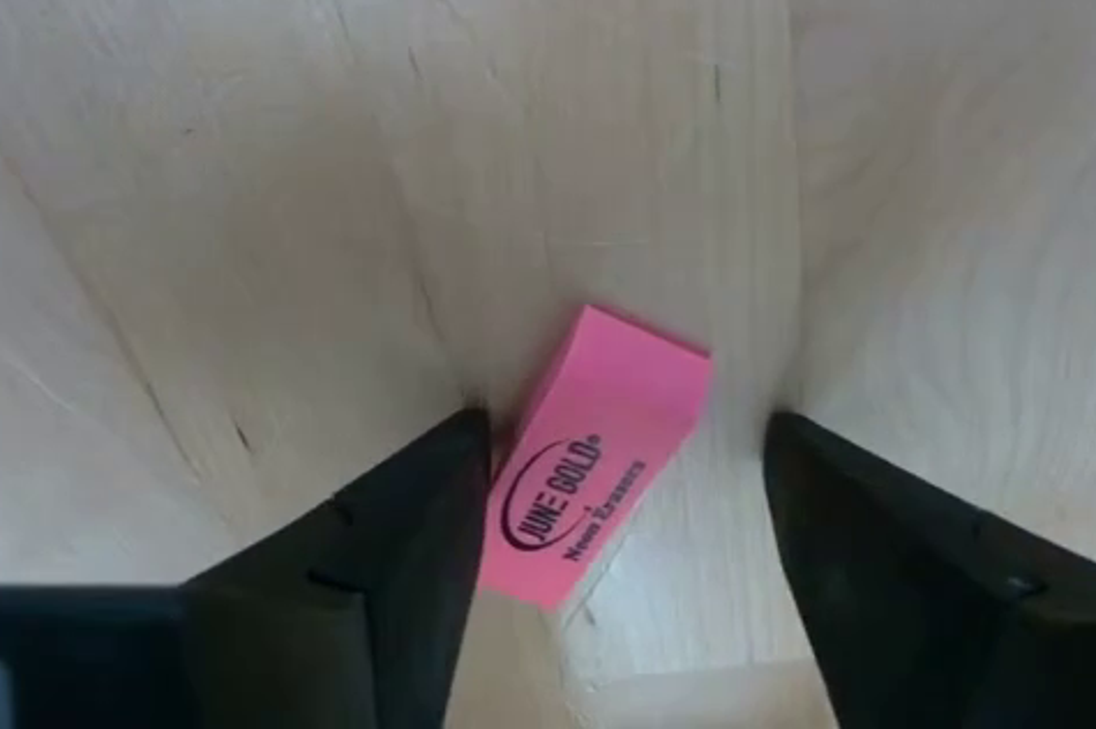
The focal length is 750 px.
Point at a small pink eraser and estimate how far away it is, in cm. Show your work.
Pixel: (619, 395)
Edges: (519, 432), (641, 493)
Size in the image = √((641 − 519)² + (493 − 432)²) = 136 px
True size ≈ 1.9 cm
Depth = focal length × true size ÷ size in the image = 750 × 1.9 ÷ 136 = 10.5 cm
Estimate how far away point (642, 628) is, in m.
0.130
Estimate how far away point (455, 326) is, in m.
0.100
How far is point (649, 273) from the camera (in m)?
0.094
